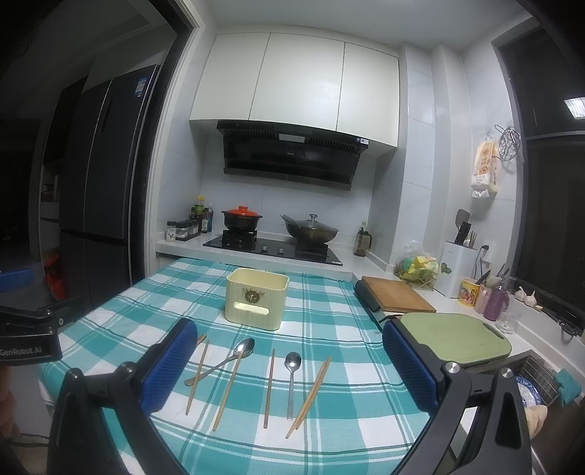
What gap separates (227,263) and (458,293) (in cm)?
111.3

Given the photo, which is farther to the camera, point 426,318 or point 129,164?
point 129,164

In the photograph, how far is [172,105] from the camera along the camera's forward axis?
841 mm

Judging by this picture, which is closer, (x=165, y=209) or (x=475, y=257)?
(x=475, y=257)

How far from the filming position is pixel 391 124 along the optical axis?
3.478 feet

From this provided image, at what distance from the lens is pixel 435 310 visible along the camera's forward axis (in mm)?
632

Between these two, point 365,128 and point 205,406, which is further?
point 365,128

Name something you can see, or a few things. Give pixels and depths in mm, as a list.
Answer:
- big spoon [234,356]: 447 mm
- small spoon [292,361]: 442 mm

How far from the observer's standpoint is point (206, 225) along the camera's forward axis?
57.63 inches

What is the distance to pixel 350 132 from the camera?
1.086 metres

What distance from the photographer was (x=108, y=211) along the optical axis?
94.3 centimetres

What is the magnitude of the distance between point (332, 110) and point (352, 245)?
946mm

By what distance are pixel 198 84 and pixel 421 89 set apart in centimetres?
134.8

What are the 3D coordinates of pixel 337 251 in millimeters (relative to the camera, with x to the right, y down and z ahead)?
(323, -6, 1467)

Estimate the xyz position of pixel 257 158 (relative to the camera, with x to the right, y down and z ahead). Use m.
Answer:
(-0.199, -0.605, 1.336)

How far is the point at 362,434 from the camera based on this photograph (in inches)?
10.58

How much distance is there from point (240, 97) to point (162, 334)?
1.237 meters

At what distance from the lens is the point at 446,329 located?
50.9cm
